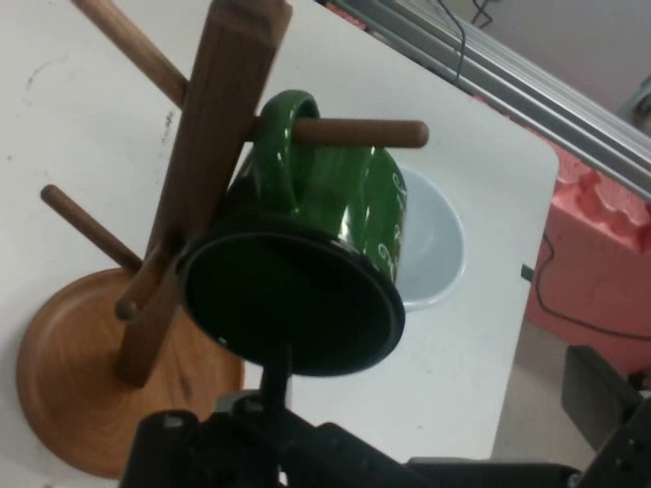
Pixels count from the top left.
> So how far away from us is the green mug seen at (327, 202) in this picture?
Approx. 0.221 metres
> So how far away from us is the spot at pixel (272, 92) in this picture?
Approx. 0.617 metres
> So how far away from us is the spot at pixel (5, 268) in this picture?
Approx. 0.433 metres
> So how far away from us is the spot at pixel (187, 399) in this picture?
Approx. 0.419 metres
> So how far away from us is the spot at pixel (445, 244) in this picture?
Approx. 0.507 metres
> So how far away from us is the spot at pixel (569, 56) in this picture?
Approx. 0.998 metres
